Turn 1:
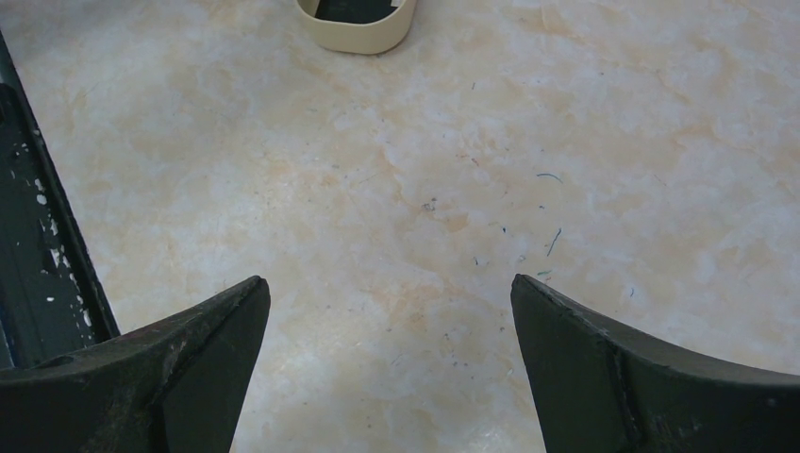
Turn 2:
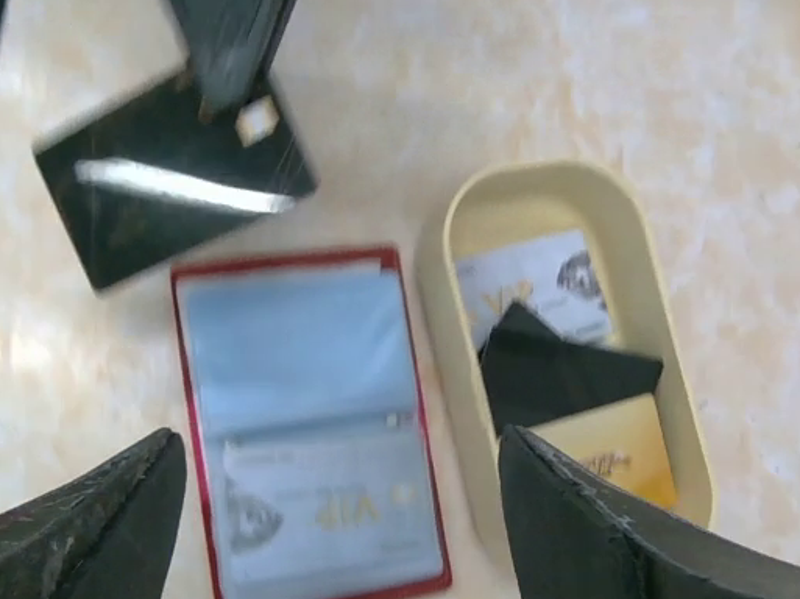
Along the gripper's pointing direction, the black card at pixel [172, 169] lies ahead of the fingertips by 0.102 meters.
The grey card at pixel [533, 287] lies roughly 0.198 meters from the fingertips.
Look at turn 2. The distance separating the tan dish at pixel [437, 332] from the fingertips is 0.163 meters.
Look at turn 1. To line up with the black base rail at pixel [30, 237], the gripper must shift left.
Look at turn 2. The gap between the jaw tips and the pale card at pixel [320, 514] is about 0.141 meters.
